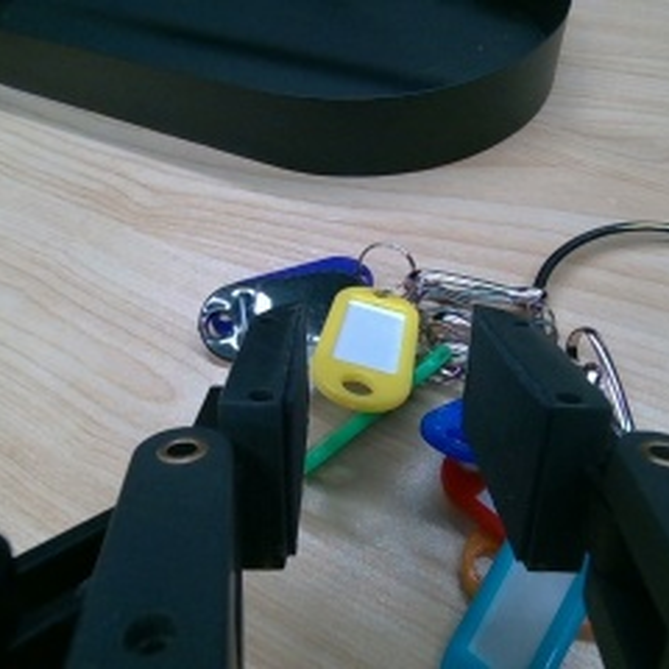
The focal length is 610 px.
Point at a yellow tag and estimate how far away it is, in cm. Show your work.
Pixel: (363, 360)
Endpoints: (323, 335), (410, 364)
Apparent size = sqrt((410 - 323)^2 + (364 - 335)^2) = 92 px
Real size ≈ 2.0 cm
Distance from the camera = focal length * real size / apparent size = 610 * 2.0 / 92 = 13.3 cm
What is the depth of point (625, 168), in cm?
20.4
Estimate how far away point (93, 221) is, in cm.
20.7
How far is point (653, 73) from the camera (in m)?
0.238
